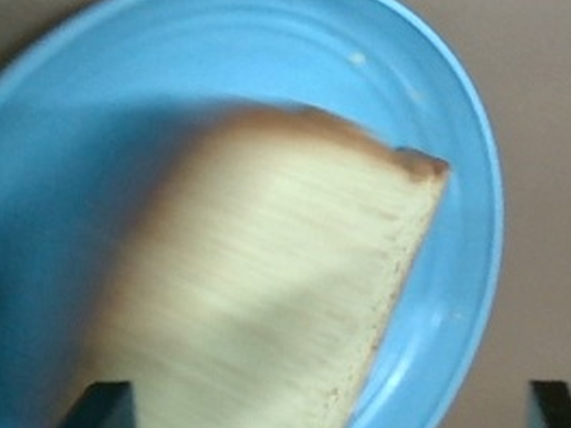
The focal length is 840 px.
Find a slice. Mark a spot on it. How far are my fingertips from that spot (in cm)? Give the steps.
Where the fingertips would meet: at (333, 412), depth: about 16.4 cm
Slice: at (264, 260), depth: about 21.0 cm
Ahead = object depth - fingertip depth = 21.0 - 16.4 = 4.6 cm
Right of the fingertips: about -2.0 cm
Down from the fingertips: about -2.1 cm
Total distance = sqrt(ahead^2 + right^2 + down^2) = sqrt(4.6^2 + (-2.0)^2 + (-2.1)^2) = 5.4 cm
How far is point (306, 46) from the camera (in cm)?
26.7
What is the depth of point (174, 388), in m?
0.208
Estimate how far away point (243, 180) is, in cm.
21.2
